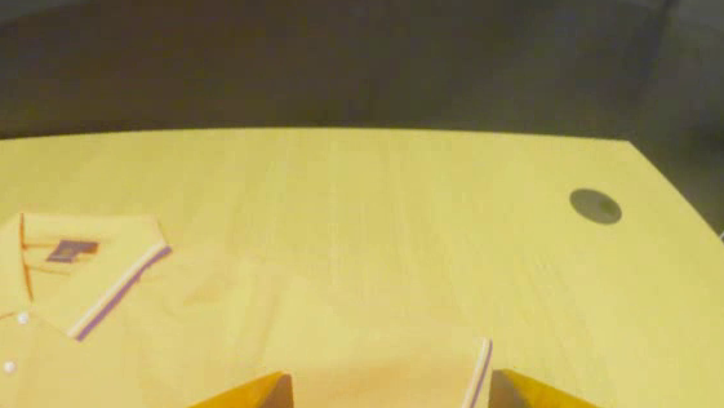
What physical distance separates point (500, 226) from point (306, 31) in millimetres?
296

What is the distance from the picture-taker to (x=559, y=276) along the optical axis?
0.917 ft

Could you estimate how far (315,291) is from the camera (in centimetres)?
27.0

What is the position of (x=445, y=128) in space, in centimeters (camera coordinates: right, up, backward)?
(10.0, 10.3, -48.2)

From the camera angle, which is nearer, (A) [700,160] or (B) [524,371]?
(B) [524,371]

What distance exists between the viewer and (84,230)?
0.30m

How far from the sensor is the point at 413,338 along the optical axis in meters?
0.24

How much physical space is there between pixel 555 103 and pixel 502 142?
0.303ft

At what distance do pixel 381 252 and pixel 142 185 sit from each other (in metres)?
0.25

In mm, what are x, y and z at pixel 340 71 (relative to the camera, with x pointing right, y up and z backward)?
(-26, 164, -433)

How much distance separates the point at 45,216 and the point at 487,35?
1.631 ft

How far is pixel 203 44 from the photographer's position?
15.88 inches

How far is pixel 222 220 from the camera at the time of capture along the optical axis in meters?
0.33

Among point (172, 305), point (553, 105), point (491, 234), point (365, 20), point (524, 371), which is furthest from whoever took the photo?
point (553, 105)

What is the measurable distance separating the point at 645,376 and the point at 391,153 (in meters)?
0.33

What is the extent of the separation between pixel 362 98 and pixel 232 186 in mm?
186

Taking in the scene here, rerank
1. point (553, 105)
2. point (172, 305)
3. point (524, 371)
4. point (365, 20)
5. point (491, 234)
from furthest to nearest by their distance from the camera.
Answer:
point (553, 105), point (365, 20), point (491, 234), point (172, 305), point (524, 371)

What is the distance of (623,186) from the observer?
0.39 metres

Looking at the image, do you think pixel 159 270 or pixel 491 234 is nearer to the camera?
pixel 159 270

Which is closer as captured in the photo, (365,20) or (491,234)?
(491,234)

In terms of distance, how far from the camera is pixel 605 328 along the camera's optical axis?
235mm

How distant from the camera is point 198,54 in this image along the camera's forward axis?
410 mm

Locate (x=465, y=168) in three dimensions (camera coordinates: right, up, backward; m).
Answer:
(0.104, 0.041, -0.408)
